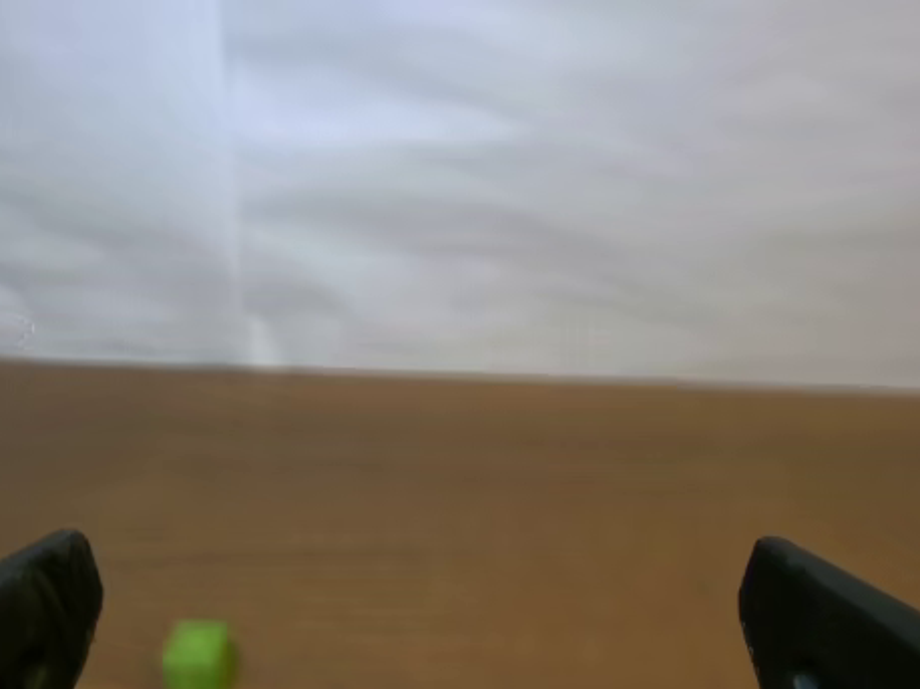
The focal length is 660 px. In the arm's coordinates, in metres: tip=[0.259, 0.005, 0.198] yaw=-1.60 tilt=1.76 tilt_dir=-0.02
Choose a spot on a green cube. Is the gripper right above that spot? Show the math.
Green cube: at (185, 663)
Spot straight below the gripper: below the image
Gap right in the image: about -0.127 m
Gap up in the image: about 0.146 m
Image right, in the arm's axes = (cos(yaw), sin(yaw)) = (cos(-1.60), sin(-1.60)) = (-0.029, -1.000)
Image up, in the arm's axes = (-sin(yaw), cos(yaw)) = (1.000, -0.029)
Move = gap right * image right + gap up * image up = -0.127 * (-0.029, -1.000) + 0.146 * (1.000, -0.029) = (0.150, 0.123) m
Target = tip + move = (0.259, 0.005) + (0.150, 0.123) = (0.409, 0.128) m
Distance to move = sqrt(0.150^2 + 0.123^2) = 0.194 m
Lined up (within 0.02 m)? 0.194 >= 0.02, so no
